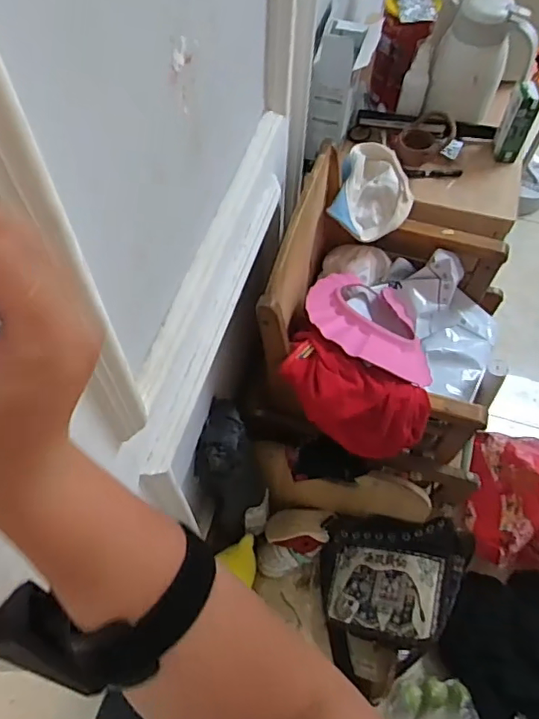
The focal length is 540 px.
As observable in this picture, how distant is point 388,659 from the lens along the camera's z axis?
0.965 meters

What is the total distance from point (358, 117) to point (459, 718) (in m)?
1.268

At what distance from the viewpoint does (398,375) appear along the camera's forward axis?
2.740ft

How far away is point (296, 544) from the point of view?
105.1 cm

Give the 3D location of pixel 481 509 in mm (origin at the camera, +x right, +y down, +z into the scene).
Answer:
(508, 358, 1313)

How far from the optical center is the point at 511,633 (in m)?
1.255

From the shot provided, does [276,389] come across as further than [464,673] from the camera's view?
No

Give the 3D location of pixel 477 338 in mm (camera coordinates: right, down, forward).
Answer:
(412, -42, 1084)

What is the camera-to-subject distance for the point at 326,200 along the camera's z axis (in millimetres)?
956

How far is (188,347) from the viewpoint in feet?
2.143

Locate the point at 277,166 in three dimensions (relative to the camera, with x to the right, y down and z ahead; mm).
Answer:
(12, -314, 875)

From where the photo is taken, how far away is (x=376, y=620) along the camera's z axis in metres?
0.962

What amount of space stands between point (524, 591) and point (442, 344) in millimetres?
685

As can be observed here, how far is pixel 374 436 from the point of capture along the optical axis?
821 mm

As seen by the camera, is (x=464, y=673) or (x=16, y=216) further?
(x=464, y=673)

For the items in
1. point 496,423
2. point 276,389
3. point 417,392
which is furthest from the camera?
point 496,423

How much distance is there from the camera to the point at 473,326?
1.094 metres

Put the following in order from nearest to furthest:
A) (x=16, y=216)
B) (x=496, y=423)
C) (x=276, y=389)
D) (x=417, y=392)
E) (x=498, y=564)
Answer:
(x=16, y=216), (x=417, y=392), (x=276, y=389), (x=498, y=564), (x=496, y=423)

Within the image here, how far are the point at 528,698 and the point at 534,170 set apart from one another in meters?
1.788

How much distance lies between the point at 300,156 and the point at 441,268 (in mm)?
331

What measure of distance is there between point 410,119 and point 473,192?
0.633 feet

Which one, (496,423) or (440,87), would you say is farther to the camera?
(496,423)

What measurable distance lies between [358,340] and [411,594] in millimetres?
475
